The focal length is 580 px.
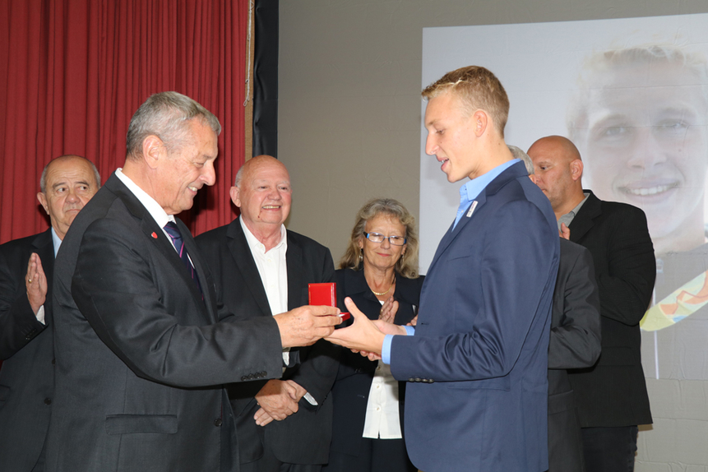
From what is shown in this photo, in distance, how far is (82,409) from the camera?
160 centimetres

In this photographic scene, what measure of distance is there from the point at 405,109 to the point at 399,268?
1.54m

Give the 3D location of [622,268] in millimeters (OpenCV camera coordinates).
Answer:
(1356, 164, 2915)

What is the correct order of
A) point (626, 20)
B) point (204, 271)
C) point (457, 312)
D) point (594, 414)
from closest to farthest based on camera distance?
1. point (457, 312)
2. point (204, 271)
3. point (594, 414)
4. point (626, 20)

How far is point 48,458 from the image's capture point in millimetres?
1653

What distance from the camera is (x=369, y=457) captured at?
2802 mm

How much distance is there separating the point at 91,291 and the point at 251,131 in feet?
9.29

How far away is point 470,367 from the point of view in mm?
1483

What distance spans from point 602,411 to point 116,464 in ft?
7.13

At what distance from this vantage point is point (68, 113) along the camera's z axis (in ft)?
12.5

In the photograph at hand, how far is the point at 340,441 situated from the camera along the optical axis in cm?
278

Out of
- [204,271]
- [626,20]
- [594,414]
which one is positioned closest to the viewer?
[204,271]

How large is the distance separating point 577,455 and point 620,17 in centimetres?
305

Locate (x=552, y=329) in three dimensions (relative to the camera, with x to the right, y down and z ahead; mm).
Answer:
(783, 369, 2287)

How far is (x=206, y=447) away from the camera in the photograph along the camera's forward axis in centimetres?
175

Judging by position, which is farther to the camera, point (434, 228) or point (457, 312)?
point (434, 228)

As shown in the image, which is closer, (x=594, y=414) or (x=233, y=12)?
(x=594, y=414)

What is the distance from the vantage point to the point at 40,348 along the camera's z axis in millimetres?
2546

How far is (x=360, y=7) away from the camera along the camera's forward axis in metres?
4.42

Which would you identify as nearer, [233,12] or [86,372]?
[86,372]

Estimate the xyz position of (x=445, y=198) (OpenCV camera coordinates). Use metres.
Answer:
(0.66, -0.27, 4.21)

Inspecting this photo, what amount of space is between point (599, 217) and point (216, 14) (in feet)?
9.26

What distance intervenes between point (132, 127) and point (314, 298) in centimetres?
85
